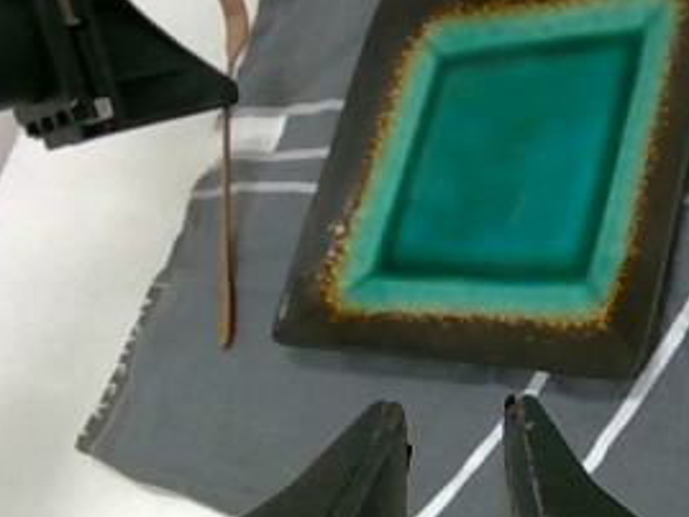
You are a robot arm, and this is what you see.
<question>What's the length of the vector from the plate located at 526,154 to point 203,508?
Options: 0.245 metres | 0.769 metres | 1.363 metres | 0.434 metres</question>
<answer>0.245 metres</answer>
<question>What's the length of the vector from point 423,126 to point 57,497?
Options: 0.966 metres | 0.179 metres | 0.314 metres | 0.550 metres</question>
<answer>0.314 metres</answer>
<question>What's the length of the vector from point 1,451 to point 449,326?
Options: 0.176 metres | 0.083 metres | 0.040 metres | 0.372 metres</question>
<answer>0.372 metres</answer>
